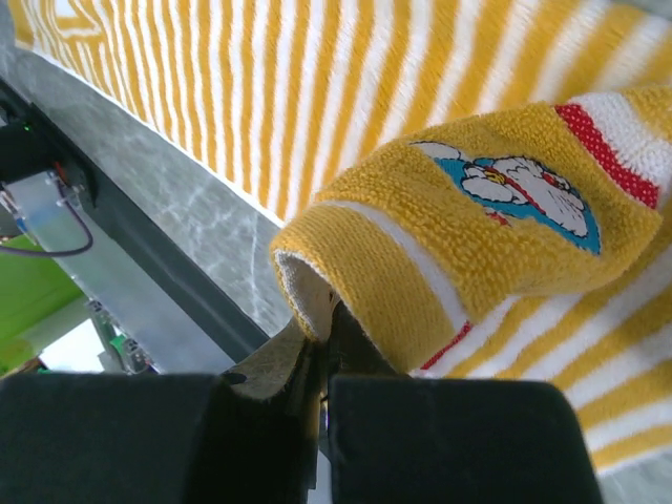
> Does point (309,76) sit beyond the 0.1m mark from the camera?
Yes
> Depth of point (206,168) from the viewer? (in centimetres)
28.9
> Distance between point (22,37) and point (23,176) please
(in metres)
0.189
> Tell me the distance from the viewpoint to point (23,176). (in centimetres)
48.5
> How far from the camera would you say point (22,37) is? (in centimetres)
35.8
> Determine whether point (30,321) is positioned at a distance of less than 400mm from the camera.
No
